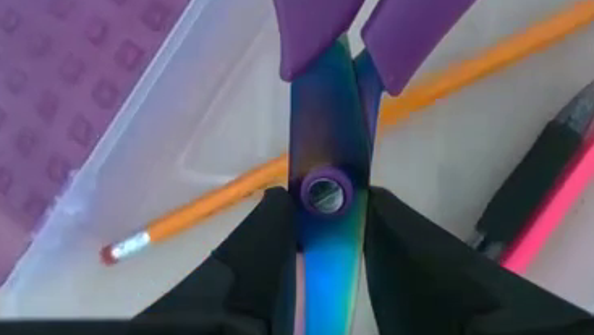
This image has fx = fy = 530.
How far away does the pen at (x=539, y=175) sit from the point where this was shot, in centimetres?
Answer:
15.2 centimetres.
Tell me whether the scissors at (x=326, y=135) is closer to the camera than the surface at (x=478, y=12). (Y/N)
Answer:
Y.
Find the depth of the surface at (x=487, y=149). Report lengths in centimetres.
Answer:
16.3 centimetres.
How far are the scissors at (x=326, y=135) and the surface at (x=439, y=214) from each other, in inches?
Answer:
3.3 inches.
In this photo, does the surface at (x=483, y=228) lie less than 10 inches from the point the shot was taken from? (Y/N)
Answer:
Y.
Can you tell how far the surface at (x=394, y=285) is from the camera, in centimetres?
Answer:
8.5 centimetres.
